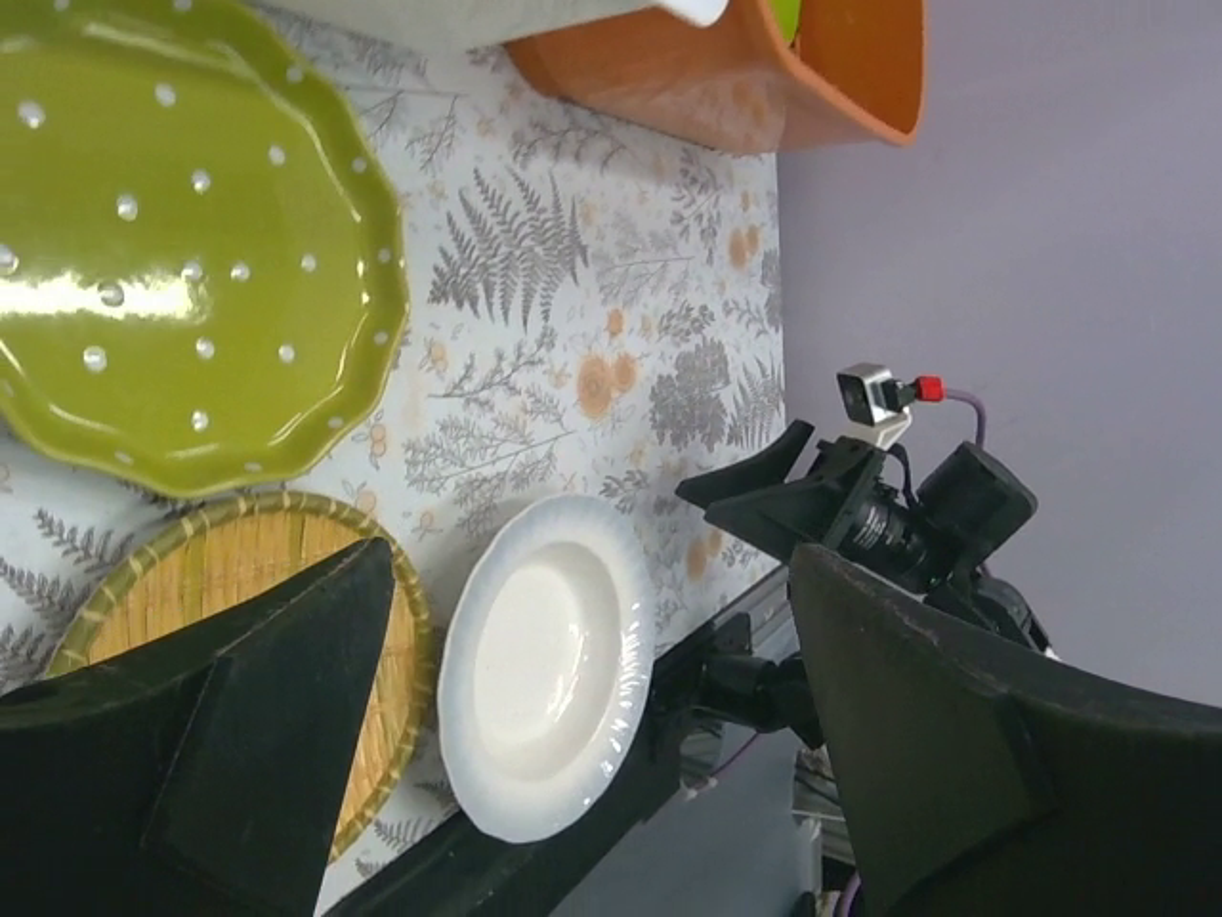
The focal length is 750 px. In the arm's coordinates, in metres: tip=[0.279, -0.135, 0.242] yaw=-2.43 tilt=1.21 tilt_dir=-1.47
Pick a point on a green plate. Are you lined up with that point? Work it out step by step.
Green plate: pixel (182, 249)
Going straight down, the gripper lands at: (81, 510)
Error right in the image ≈ 0.031 m
Error up in the image ≈ 0.102 m
Image right, in the arm's axes = (cos(yaw), sin(yaw)) = (cos(-2.43), sin(-2.43)) = (-0.757, -0.653)
Image up, in the arm's axes = (-sin(yaw), cos(yaw)) = (0.653, -0.757)
Move = error right × image right + error up × image up = 0.031 × (-0.757, -0.653) + 0.102 × (0.653, -0.757) = (0.043, -0.097) m
Goal = tip + move = (0.279, -0.135) + (0.043, -0.097) = (0.322, -0.232) m
Distance to move = √(0.043² + (-0.097)²) = 0.106 m
Lined up (within 0.02 m)? 0.106 ≥ 0.02, so no
